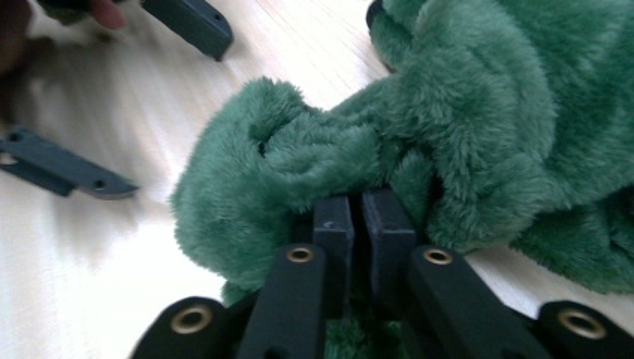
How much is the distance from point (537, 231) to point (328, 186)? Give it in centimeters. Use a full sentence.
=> Taking depth into account, point (537, 231) and point (328, 186) are 6.9 centimetres apart.
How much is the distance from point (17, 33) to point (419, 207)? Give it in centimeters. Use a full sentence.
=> Taking depth into account, point (17, 33) and point (419, 207) are 21.6 centimetres apart.
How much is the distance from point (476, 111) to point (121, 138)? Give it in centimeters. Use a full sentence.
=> Taking depth into account, point (476, 111) and point (121, 138) are 15.1 centimetres apart.
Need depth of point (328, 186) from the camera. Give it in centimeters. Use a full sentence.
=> From the viewpoint of this photo, point (328, 186) is 8.5 centimetres away.
